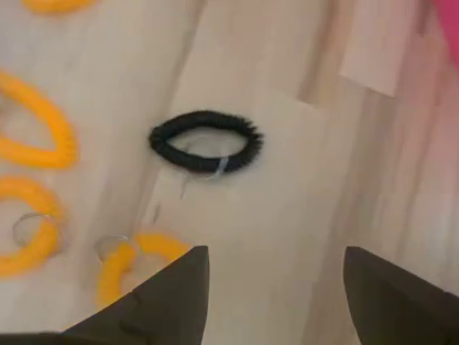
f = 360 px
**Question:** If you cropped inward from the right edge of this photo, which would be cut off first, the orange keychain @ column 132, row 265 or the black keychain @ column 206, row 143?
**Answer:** the black keychain

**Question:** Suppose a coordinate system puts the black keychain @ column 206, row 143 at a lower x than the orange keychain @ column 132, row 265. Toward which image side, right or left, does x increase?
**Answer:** left

